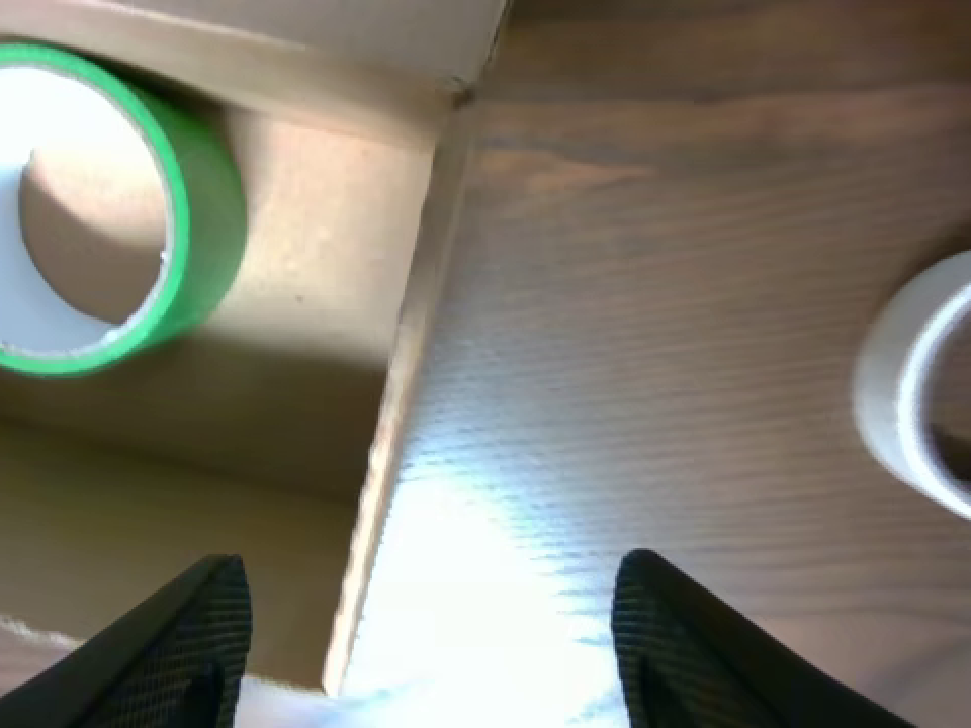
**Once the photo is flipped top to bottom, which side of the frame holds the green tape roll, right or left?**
left

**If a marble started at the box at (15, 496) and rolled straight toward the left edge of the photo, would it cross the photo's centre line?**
no

